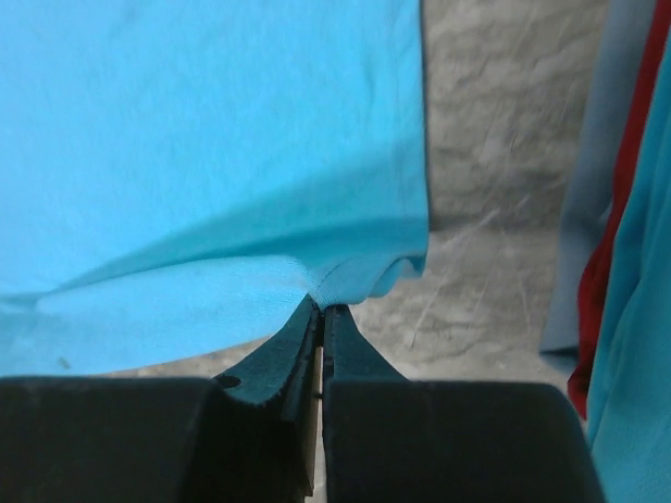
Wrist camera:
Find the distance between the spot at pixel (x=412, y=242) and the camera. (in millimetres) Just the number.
213

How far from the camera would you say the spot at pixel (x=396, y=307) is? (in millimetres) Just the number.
230

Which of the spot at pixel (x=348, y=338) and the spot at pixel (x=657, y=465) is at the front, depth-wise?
spot at pixel (x=348, y=338)

